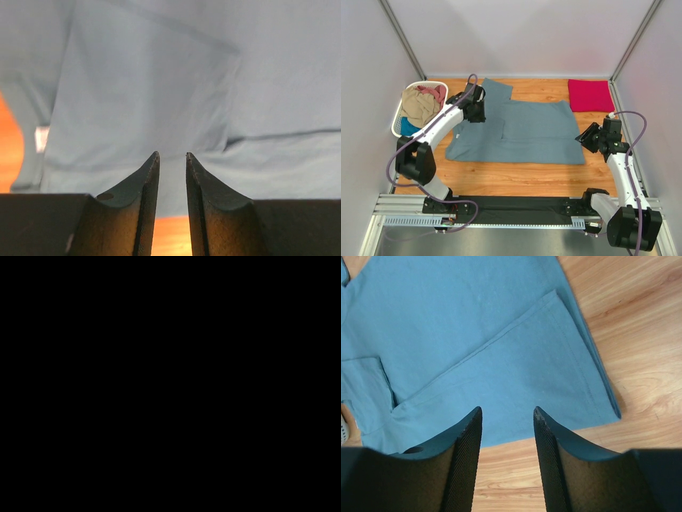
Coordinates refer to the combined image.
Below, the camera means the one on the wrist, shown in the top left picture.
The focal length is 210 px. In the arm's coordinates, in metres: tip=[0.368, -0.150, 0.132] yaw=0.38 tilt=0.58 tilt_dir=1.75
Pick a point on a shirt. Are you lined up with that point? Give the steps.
Shirt: pixel (160, 80)
Spot straight below the gripper: (160, 119)
Offset right in the picture ≈ -0.001 m
Offset up in the picture ≈ 0.047 m
Picture right, in the arm's axes = (cos(yaw), sin(yaw)) = (cos(0.38), sin(0.38)) = (0.929, 0.371)
Picture up, in the arm's axes = (-sin(yaw), cos(yaw)) = (-0.371, 0.929)
Move = offset right * picture right + offset up * picture up = -0.001 * (0.929, 0.371) + 0.047 * (-0.371, 0.929) = (-0.018, 0.043) m
New position = tip + move = (0.368, -0.150) + (-0.018, 0.043) = (0.350, -0.107) m
Length of the move = sqrt((-0.018)^2 + 0.043^2) = 0.047 m
Lined up (within 0.02 m)? 0.047 >= 0.02, so no
